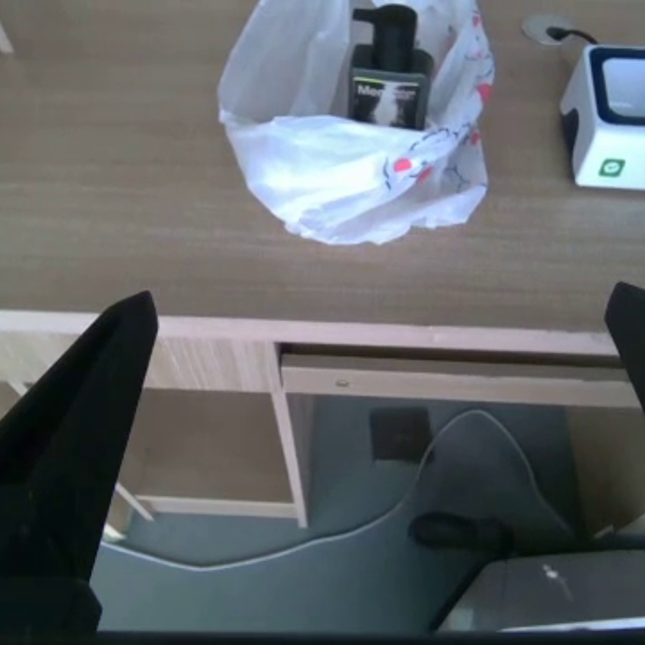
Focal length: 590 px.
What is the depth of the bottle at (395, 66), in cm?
44.1
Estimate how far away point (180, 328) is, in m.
0.444
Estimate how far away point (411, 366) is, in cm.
53.3
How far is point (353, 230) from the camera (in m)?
0.445
